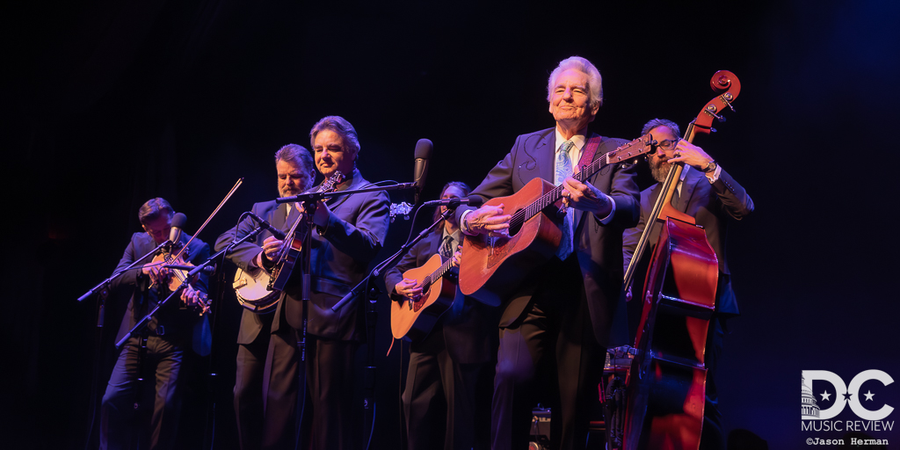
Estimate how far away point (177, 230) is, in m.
4.945
